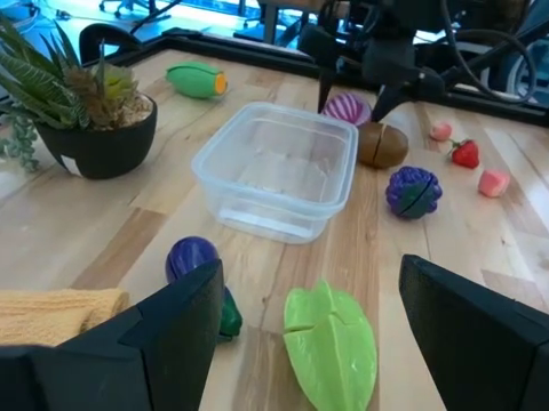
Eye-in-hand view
Stitching this image onto the left end of a panorama, would the purple eggplant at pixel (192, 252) sit nearer the stitch line than the far edge?
=> no
Relative to the purple eggplant, is a leftward gripper move in the camera view a move toward or away from it?
=> toward
Someone says the brown round fruit at pixel (382, 138) is nearer to the camera than the purple eggplant. Are they right?
=> no
Which direction in the picture, right or left, would the brown round fruit at pixel (382, 138) travel if it were pushed directly away from the gripper?
=> right
